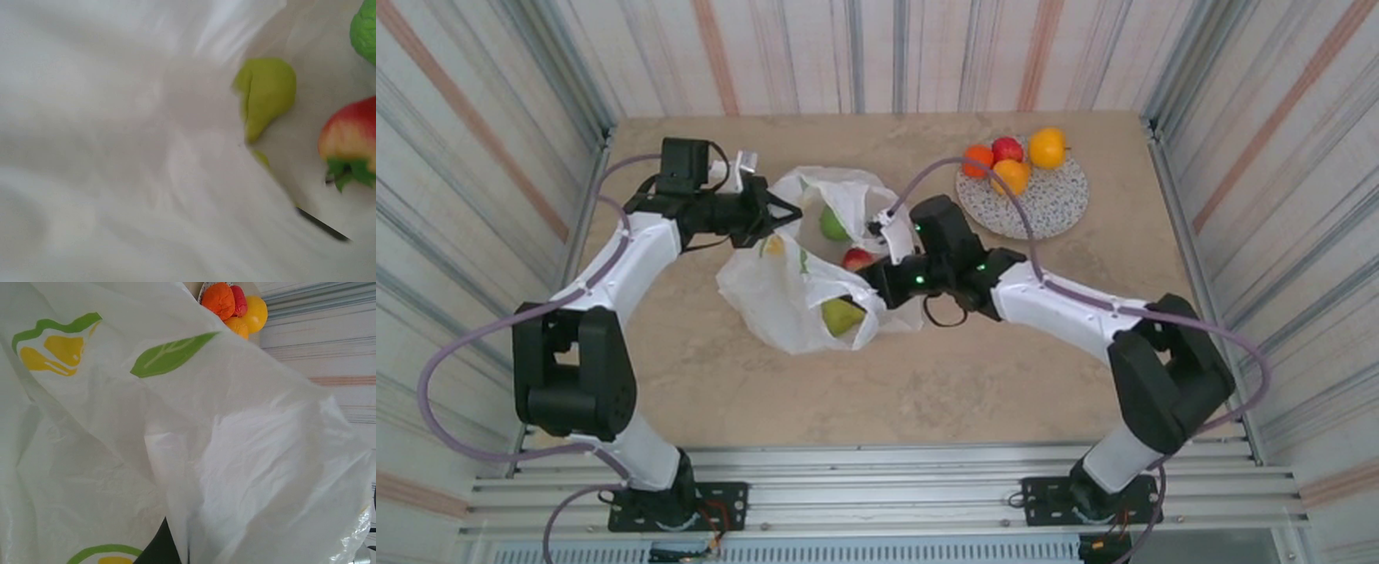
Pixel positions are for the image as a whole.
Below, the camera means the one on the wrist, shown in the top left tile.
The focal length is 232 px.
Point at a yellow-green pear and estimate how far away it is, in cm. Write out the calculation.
Position in the image: (267, 94)
Edge pixels: (241, 103), (295, 91)
Span in the image = √((295 - 241)² + (103 - 91)²) = 55 px
Actual span ≈ 5.0 cm
Distance from the camera = focal length · actual span / span in the image = 232 · 5.0 / 55 = 21.1 cm
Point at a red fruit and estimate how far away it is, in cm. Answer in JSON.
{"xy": [353, 138], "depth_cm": 16.1}
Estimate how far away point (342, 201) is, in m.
0.186
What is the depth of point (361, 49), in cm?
18.5
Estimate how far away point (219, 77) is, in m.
0.301
